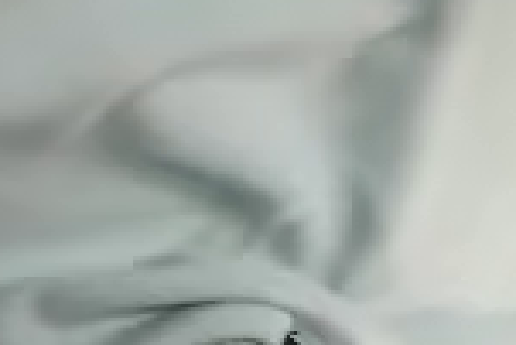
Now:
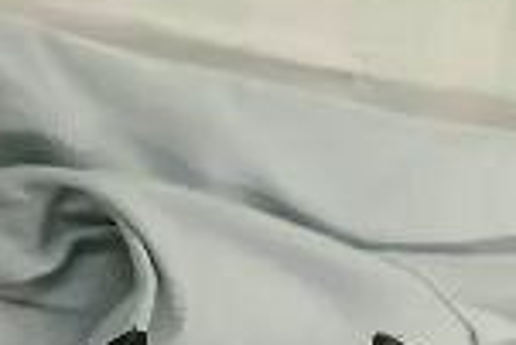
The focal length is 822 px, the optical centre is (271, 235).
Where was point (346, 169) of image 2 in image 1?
out of view
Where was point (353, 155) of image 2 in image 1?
out of view
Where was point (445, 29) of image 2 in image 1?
out of view
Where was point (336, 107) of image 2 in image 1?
out of view
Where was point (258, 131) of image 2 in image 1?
out of view
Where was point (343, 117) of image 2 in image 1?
out of view
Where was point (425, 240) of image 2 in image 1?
out of view
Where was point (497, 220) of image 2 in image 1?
out of view
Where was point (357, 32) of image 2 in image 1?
out of view
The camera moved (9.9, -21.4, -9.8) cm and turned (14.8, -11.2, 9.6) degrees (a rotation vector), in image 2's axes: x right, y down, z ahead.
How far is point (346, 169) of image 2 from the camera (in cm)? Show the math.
Match in image 1: out of view, so can't triangulate
Depth by eye: about 27.4 cm
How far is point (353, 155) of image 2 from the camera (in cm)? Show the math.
Match in image 1: out of view, so can't triangulate
Depth by eye: about 27.5 cm
